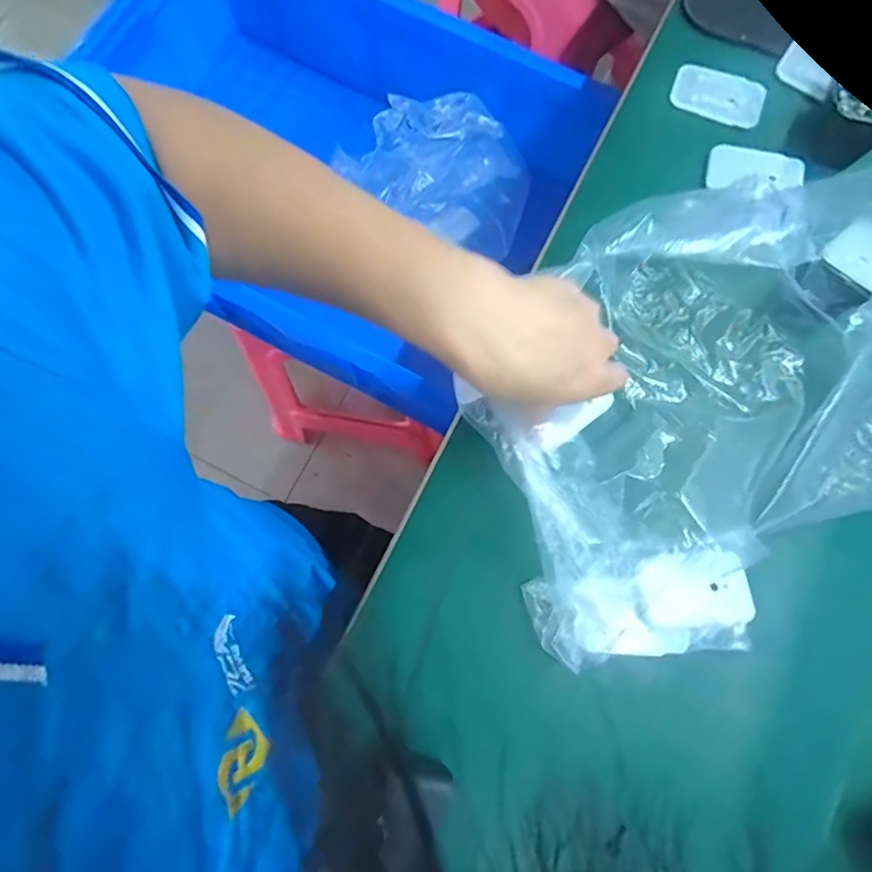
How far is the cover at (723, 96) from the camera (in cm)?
42.8
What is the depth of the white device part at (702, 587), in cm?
33.3
